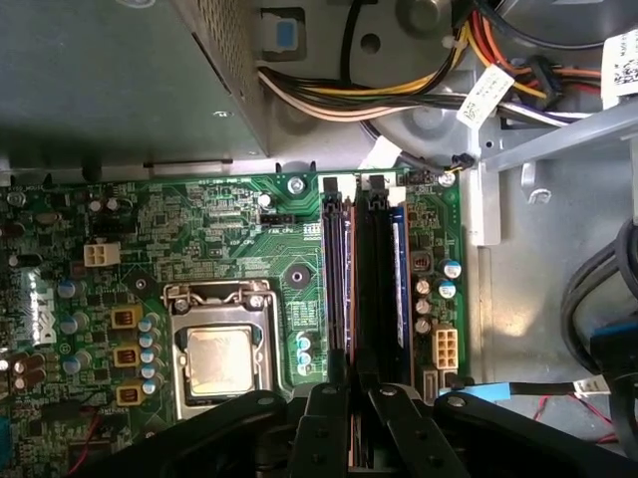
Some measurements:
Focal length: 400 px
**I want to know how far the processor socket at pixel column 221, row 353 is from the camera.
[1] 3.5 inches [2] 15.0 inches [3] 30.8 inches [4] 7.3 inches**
4

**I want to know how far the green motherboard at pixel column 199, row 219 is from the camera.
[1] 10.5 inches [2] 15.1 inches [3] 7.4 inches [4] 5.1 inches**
3

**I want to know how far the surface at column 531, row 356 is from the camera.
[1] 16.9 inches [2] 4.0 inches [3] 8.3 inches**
3

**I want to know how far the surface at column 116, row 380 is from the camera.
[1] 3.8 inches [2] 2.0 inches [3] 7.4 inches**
3

